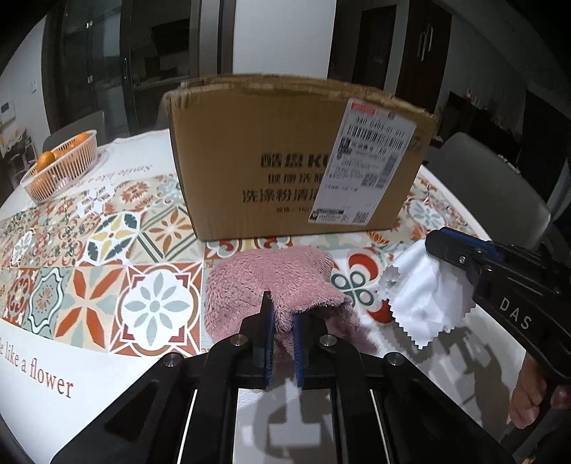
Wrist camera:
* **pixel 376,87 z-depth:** 208.7 cm
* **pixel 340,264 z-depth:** 21.2 cm
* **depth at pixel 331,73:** 275.2 cm
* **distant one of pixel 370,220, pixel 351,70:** pixel 351,70
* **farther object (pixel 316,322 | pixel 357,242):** pixel 357,242
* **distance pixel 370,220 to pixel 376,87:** 289.8 cm
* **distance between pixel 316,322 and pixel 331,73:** 395.2 cm
